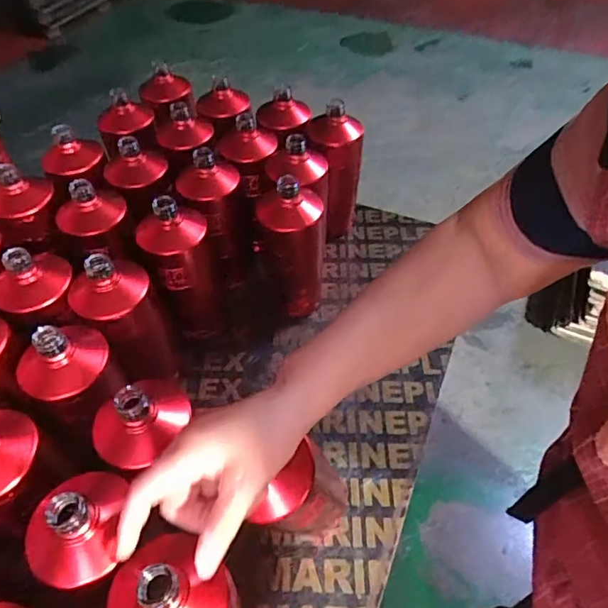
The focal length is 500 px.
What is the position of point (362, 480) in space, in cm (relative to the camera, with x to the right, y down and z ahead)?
(6.6, 20.1, 57.0)

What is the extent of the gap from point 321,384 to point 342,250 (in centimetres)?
47.6

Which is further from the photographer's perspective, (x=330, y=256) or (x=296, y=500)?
(x=330, y=256)

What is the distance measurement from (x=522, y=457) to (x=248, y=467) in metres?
1.290

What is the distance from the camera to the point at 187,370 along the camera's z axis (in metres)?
0.663

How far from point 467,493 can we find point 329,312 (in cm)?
88.6

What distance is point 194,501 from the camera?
34.5 centimetres

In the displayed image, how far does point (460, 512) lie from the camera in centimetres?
130.8

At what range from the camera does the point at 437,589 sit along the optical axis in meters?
1.183

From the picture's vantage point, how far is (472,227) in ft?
1.247

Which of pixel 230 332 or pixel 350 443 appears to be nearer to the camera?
pixel 350 443

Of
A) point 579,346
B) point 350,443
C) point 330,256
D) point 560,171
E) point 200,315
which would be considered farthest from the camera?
point 579,346

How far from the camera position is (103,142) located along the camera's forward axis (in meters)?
0.691

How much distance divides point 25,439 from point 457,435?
4.076ft

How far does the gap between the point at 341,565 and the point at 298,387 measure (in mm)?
266

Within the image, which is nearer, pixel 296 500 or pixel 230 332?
pixel 296 500

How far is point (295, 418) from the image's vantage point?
0.345 meters

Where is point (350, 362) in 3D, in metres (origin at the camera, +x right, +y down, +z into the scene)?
(0.034, 0.042, 0.362)

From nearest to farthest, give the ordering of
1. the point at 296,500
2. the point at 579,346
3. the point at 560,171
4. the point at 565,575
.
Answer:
the point at 560,171 → the point at 296,500 → the point at 565,575 → the point at 579,346

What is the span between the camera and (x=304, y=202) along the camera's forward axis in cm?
59.4

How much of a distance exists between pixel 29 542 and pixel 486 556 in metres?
1.171

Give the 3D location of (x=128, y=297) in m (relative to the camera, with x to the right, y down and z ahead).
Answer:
(-0.180, -0.007, 0.516)

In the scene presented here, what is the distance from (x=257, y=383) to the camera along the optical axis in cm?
65.2
